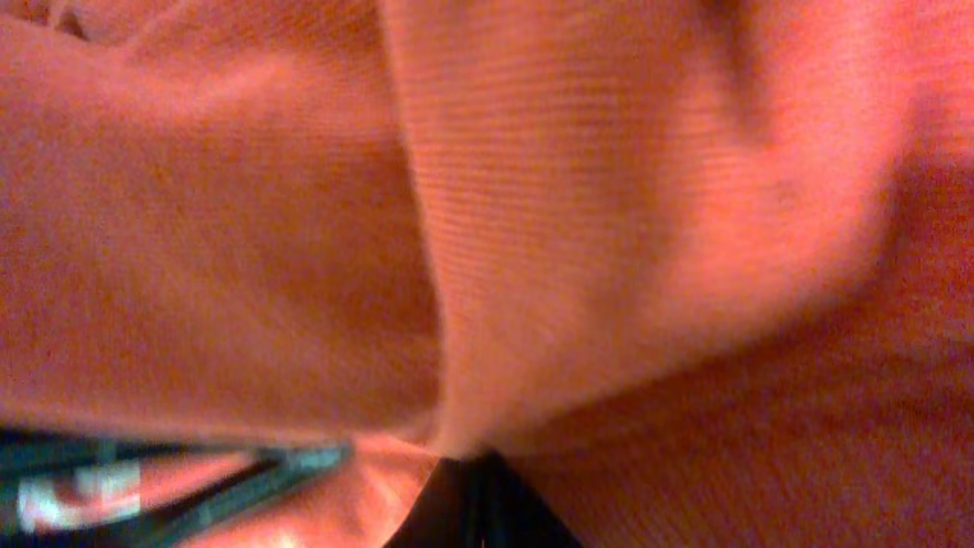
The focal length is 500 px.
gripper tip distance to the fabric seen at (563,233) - 1.9 in
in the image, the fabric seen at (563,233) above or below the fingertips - above
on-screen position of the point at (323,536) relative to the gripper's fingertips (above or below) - below
